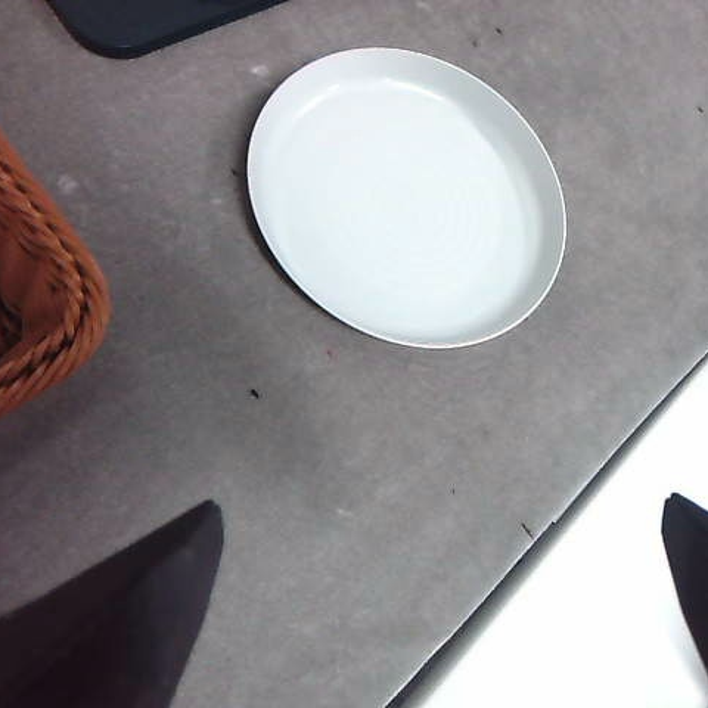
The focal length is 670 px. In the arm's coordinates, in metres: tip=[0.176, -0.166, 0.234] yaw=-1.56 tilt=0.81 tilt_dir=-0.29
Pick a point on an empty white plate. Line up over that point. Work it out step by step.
Empty white plate: pixel (406, 193)
Going straight down, the gripper lands at: (312, 592)
Offset right in the picture ≈ 0.036 m
Offset up in the picture ≈ 0.220 m
Picture right, in the arm's axes = (cos(yaw), sin(yaw)) = (cos(-1.56), sin(-1.56)) = (0.011, -1.000)
Picture up, in the arm's axes = (-sin(yaw), cos(yaw)) = (1.000, 0.011)
Move = offset right × picture right + offset up × picture up = 0.036 × (0.011, -1.000) + 0.220 × (1.000, 0.011) = (0.220, -0.034) m
New position = tip + move = (0.176, -0.166) + (0.220, -0.034) = (0.396, -0.200) m
Distance to move = √(0.220² + (-0.034)²) = 0.223 m
Lined up to begin with (within 0.02 m)? 0.223 ≥ 0.02, so no
